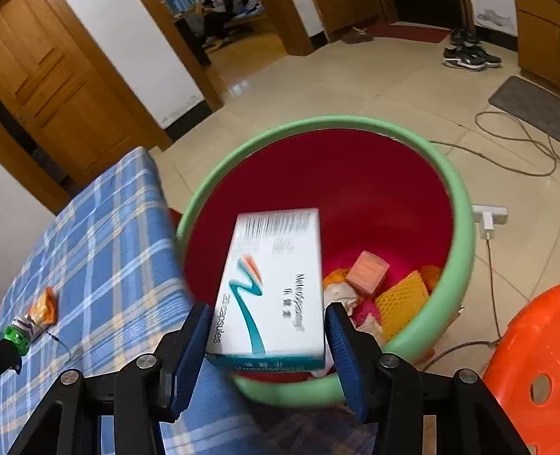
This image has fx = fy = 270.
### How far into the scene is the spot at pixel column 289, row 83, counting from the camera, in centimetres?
The spot at pixel column 289, row 83 sits about 162.6 cm away.

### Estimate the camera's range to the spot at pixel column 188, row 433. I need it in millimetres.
110 mm from the camera.

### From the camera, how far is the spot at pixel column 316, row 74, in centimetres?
Its depth is about 158.4 cm.

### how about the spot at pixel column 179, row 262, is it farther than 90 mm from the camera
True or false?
True

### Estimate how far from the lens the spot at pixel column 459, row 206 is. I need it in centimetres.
Close to 13.2 cm.

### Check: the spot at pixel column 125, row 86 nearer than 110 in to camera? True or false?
True

